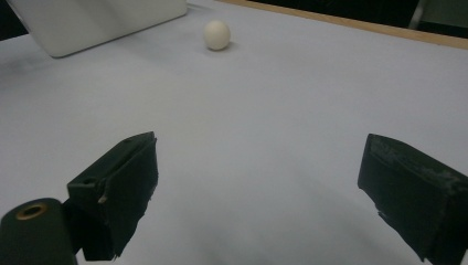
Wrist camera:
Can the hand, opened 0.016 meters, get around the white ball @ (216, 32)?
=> No.
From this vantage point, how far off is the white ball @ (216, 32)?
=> Close to 330 millimeters.
